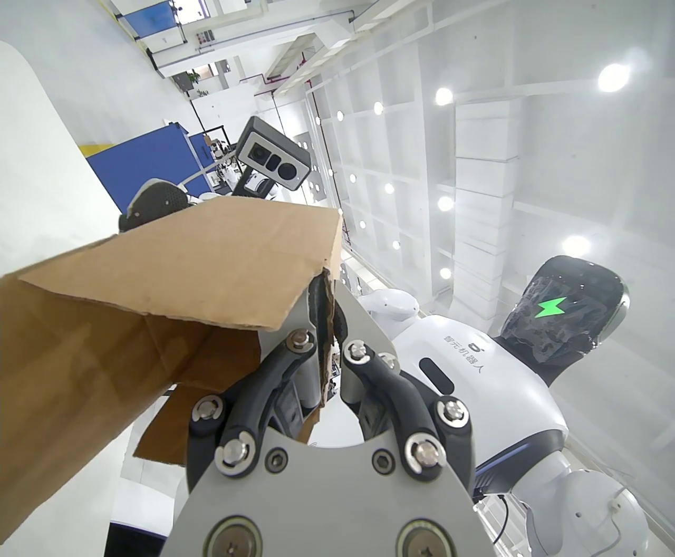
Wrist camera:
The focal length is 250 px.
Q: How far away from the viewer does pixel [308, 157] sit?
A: About 24.0 cm
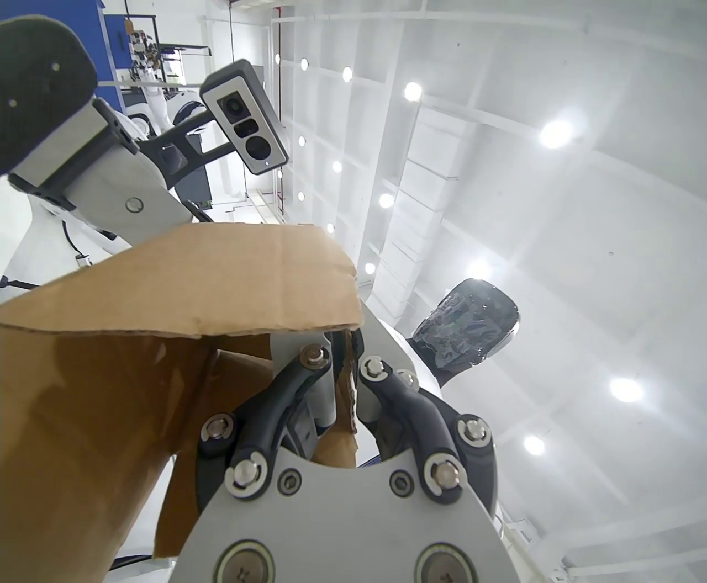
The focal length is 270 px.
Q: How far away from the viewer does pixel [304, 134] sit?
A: About 657.4 cm
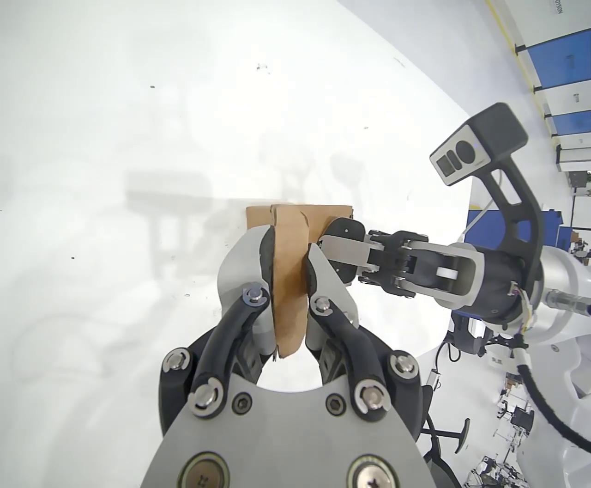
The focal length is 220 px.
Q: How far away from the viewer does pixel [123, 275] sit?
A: About 18.9 cm
